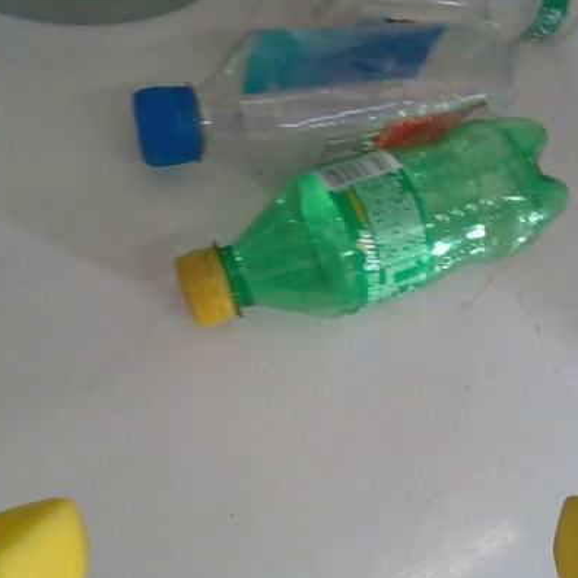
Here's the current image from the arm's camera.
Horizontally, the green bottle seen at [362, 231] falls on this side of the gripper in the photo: right
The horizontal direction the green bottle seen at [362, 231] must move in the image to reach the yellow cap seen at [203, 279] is left.
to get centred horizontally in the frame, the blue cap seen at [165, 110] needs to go right.
